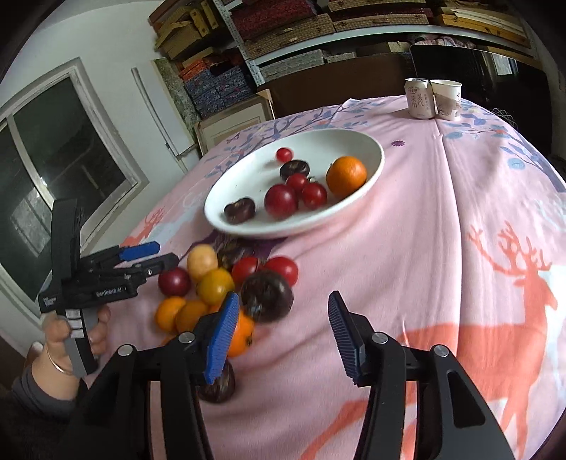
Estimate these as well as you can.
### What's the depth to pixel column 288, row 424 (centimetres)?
10

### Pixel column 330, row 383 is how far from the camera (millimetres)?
118

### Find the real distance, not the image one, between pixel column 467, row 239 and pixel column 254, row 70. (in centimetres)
144

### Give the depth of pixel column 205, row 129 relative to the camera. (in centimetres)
137

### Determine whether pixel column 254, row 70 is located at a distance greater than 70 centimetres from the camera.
yes

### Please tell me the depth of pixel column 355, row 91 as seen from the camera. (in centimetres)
94

